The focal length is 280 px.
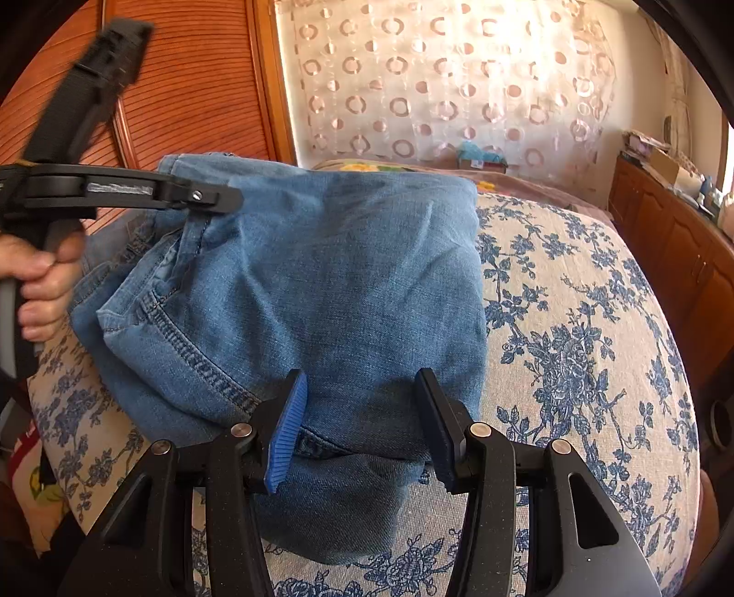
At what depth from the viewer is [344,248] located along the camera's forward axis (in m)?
0.151

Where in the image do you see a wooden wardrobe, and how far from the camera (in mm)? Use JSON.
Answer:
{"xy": [192, 92], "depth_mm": 643}

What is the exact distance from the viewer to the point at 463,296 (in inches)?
5.40

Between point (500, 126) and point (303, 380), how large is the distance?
198.0cm

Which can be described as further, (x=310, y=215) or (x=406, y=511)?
(x=310, y=215)

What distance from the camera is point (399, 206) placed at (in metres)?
0.165

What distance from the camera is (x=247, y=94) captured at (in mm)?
872

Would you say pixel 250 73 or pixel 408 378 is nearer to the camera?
pixel 408 378

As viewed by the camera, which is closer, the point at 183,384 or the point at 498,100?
the point at 183,384

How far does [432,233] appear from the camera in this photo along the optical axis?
156 millimetres

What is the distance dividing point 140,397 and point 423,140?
2.018 m

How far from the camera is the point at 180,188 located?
0.423 feet

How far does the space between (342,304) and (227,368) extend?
0.062 m

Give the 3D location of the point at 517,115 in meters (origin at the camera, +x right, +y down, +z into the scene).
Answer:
(1.006, -1.200, 1.292)

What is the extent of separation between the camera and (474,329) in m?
0.129

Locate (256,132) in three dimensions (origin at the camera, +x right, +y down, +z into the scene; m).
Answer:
(-0.449, -0.748, 1.007)

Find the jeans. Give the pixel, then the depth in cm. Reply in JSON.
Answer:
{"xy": [348, 275], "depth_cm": 14.1}

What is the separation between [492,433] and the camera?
71 mm

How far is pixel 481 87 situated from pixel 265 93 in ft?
4.270
